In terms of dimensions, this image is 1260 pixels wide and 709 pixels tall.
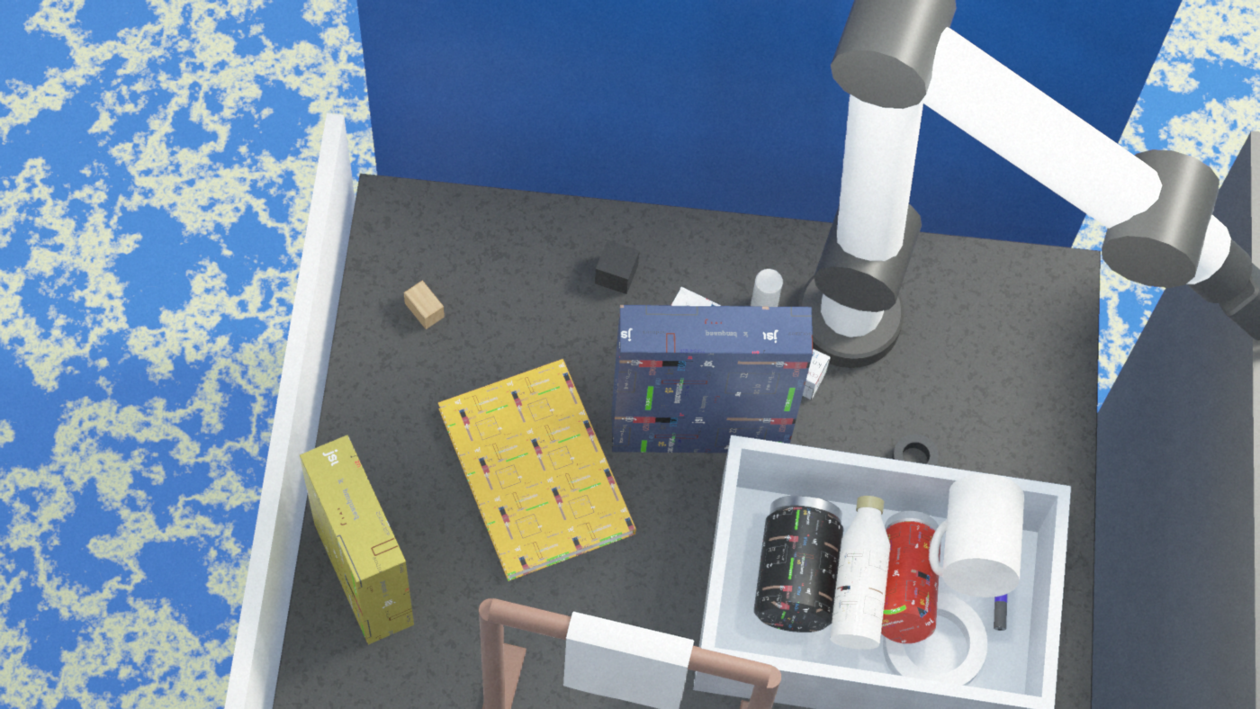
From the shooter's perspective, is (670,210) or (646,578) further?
(670,210)

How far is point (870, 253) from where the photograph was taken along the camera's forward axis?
267.9cm

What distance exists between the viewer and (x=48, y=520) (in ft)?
11.868

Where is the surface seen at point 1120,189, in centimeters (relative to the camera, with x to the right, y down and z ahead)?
(47.9, -16.2, 239.8)

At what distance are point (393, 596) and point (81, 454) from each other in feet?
3.875

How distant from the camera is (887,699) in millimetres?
2654

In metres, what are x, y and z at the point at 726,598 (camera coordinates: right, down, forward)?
(0.109, 0.276, 2.768)

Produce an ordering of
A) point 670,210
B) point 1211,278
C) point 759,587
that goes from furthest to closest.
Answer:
point 670,210, point 759,587, point 1211,278

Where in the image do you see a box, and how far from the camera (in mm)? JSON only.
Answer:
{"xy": [707, 376], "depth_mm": 2644}

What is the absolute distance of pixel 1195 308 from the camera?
288.9 cm

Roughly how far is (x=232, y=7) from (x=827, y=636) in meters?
1.751

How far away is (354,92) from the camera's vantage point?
12.916ft

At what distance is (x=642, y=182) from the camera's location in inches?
125.84

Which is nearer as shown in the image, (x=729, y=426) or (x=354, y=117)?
(x=729, y=426)

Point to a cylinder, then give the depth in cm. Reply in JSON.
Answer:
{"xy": [767, 289], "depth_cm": 285.7}

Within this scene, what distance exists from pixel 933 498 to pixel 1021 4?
56.1 cm

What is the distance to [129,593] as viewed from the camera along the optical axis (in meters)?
3.576

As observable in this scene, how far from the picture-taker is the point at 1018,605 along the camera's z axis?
2779 mm

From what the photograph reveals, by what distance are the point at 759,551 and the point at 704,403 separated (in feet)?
0.655
